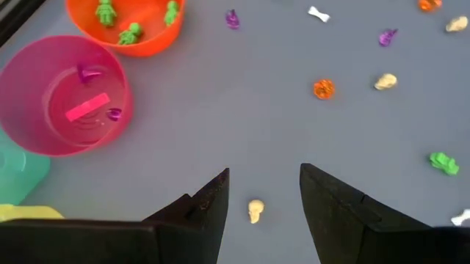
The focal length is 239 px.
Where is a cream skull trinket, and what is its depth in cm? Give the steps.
Position in the image: (255, 211)
Edge pixels: (256, 199), (256, 223)
Apparent size = 223 - 199 = 24 px
Real size ≈ 2.4 cm
Depth = focal length · real size / apparent size = 239 · 2.4 / 24 = 23.9 cm
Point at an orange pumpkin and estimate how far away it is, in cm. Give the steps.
Position in the image: (323, 88)
Edge pixels: (312, 89), (334, 89)
Apparent size = 334 - 312 = 22 px
Real size ≈ 2.5 cm
Depth = focal length · real size / apparent size = 239 · 2.5 / 22 = 27.2 cm
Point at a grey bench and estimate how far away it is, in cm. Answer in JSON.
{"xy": [242, 110], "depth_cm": 27.3}
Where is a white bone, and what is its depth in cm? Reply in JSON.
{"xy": [317, 14], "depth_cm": 29.3}
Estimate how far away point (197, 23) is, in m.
0.284
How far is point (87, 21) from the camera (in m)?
0.251
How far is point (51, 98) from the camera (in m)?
0.257
